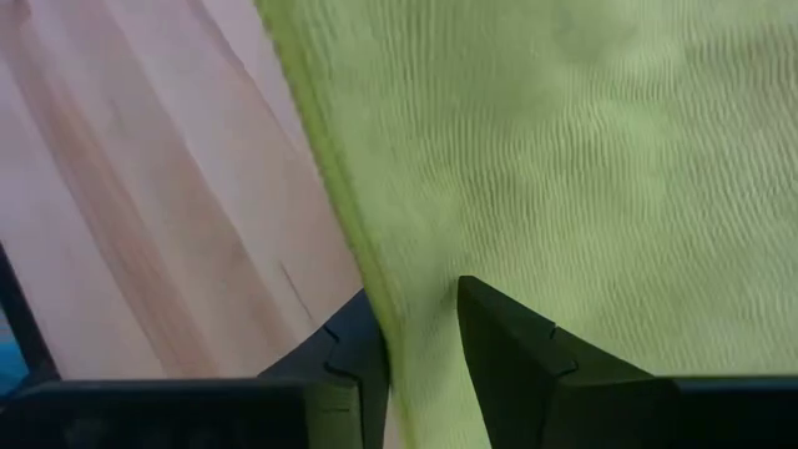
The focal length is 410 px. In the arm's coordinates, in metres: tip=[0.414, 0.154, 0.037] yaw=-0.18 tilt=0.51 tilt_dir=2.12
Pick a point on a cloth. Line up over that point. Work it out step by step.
Cloth: at (552, 136)
Spot straight below the gripper: (466, 274)
Gap right in the picture ≈ 0.030 m
Gap up in the picture ≈ 0.048 m
Picture right, in the arm's axes = (cos(yaw), sin(yaw)) = (cos(-0.18), sin(-0.18)) = (0.984, -0.179)
Picture up, in the arm's axes = (-sin(yaw), cos(yaw)) = (0.179, 0.984)
Move = gap right · picture right + gap up · picture up = 0.030 · (0.984, -0.179) + 0.048 · (0.179, 0.984) = (0.038, 0.042) m
New position = tip + move = (0.414, 0.154) + (0.038, 0.042) = (0.452, 0.196) m
Length of the move = √(0.038² + 0.042²) = 0.057 m
Lined up already (within 0.02 m)? 0.057 ≥ 0.02, so no
